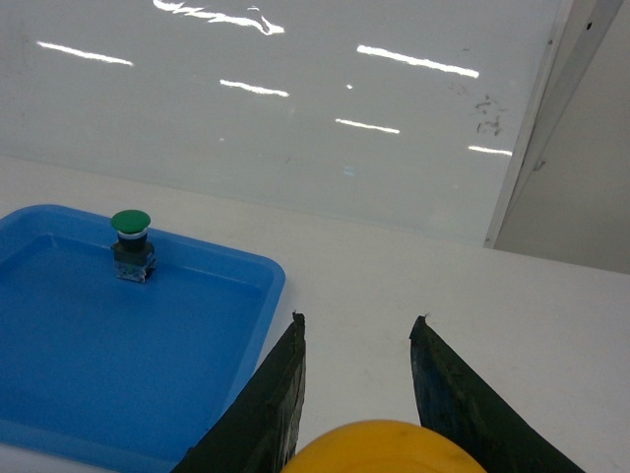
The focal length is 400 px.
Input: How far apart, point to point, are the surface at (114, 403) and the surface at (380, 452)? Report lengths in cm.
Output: About 33.7 cm apart.
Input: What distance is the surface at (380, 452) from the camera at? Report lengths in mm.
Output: Roughly 61 mm.
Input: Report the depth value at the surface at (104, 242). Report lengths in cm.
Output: It's roughly 48.0 cm from the lens.
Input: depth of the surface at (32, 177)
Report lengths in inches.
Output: I'd estimate 22.9 in.
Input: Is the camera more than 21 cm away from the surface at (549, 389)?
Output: Yes
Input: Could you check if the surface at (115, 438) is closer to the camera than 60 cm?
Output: Yes
